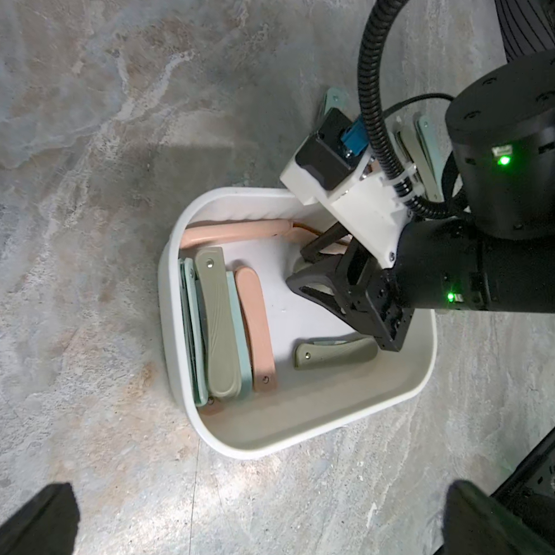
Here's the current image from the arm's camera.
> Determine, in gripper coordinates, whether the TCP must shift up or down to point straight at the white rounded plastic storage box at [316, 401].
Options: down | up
down
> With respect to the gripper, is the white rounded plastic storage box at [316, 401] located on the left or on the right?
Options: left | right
right
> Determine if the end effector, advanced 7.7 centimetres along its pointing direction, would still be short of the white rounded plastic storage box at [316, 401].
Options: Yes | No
Yes
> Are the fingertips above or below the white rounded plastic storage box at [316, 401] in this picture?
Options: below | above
below
